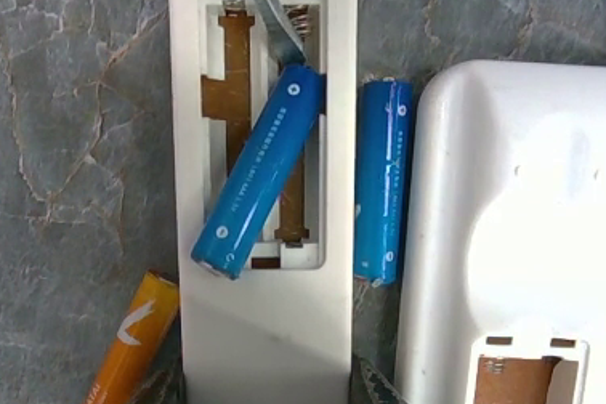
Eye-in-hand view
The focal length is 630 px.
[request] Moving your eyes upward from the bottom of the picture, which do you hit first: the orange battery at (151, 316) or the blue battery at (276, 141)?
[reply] The orange battery
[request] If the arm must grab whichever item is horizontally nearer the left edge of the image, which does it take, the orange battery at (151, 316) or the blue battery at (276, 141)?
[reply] The orange battery
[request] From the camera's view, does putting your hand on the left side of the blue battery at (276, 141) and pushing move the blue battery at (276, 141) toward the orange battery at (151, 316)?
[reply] No
